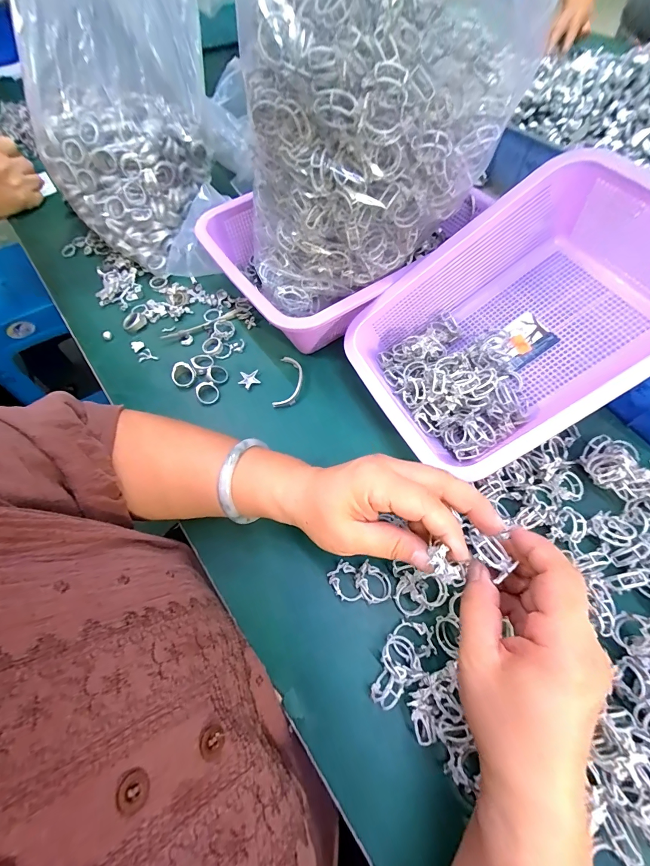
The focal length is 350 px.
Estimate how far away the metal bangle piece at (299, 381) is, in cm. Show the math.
Endpoints: (294, 358), (283, 408)
Actual size ≈ 5.5 cm
Apparent size = √((294 − 283)² + (408 − 358)²) = 51 px
Distance = focal length × actual size / apparent size = 350 × 5.5 / 51 = 37.7 cm
